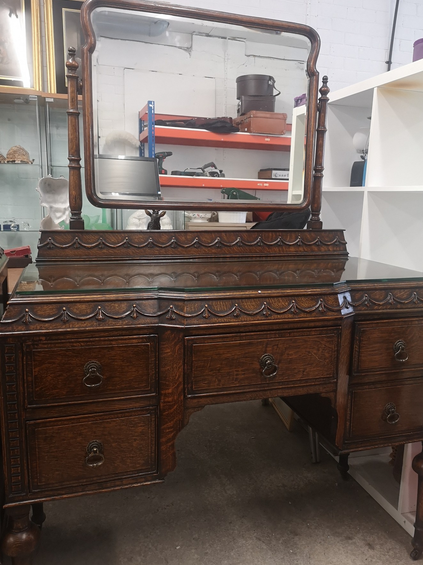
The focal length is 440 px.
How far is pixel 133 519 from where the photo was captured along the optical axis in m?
1.61

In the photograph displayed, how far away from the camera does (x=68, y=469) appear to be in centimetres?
100

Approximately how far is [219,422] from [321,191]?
1.28 meters

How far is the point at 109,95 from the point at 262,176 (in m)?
0.58

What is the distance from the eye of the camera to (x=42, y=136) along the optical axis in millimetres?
2770

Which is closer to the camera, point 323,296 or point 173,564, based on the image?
point 323,296

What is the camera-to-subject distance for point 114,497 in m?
1.73

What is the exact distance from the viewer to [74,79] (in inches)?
52.7

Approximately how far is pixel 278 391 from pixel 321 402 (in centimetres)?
38

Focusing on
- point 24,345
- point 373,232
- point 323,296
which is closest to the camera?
point 24,345

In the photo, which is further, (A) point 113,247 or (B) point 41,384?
(A) point 113,247

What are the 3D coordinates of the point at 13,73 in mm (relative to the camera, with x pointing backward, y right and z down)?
(-2674, -1182, -1244)

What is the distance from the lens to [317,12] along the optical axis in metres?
3.12

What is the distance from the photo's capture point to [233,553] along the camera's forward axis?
4.73 feet

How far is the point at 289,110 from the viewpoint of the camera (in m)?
1.59

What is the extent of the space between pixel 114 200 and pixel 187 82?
1.58ft

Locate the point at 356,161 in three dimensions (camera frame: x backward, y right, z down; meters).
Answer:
(-2.05, 0.67, -0.56)

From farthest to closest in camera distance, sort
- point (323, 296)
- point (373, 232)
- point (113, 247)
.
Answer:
point (373, 232), point (113, 247), point (323, 296)

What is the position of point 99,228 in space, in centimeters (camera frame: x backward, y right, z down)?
(-150, -38, -18)

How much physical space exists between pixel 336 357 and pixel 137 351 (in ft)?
1.73

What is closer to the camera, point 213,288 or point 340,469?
point 213,288

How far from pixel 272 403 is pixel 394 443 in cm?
122

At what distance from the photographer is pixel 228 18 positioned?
1.49 m
